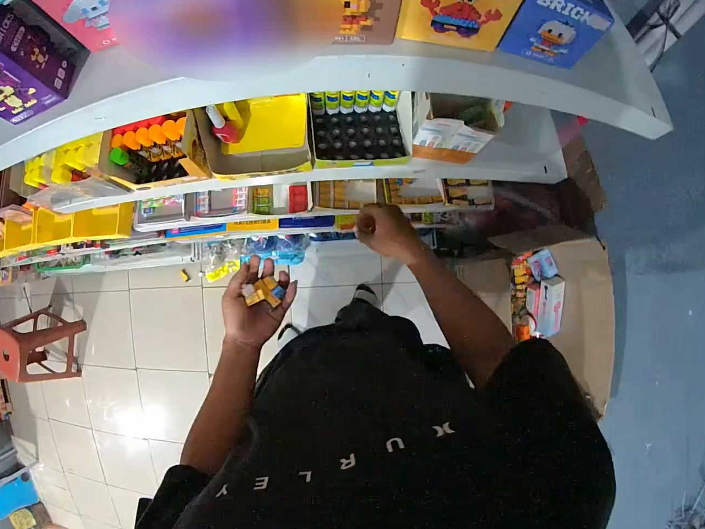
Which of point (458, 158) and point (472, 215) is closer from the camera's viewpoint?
point (458, 158)

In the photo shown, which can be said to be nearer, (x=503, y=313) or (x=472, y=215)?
(x=503, y=313)

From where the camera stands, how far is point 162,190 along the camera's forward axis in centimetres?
42.3

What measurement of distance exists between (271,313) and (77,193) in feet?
1.271

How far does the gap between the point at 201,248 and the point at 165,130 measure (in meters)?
0.945

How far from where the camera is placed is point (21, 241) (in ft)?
2.429

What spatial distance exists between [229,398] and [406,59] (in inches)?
18.12

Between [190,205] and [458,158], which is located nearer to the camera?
[458,158]

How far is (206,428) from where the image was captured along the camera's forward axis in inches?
15.93

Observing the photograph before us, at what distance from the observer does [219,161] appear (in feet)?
1.398

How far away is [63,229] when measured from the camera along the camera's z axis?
728 millimetres

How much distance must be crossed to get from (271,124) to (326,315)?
1.106 metres

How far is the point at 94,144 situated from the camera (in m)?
0.333

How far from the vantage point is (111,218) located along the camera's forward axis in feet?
2.406

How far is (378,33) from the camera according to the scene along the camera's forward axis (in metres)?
0.193

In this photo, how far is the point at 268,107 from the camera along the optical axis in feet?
1.431

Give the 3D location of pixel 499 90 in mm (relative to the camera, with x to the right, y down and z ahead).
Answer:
(131, -146, 239)

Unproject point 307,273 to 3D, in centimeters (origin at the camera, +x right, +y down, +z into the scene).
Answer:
(-19.2, 3.8, 143.0)

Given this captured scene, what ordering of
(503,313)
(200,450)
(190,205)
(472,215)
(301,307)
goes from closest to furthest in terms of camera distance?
1. (200,450)
2. (503,313)
3. (190,205)
4. (472,215)
5. (301,307)

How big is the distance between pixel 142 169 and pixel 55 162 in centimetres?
14.3

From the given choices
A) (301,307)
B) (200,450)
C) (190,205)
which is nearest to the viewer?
(200,450)

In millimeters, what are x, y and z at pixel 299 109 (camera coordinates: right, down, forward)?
(-67, -218, 432)

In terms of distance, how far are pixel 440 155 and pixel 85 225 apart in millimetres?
947
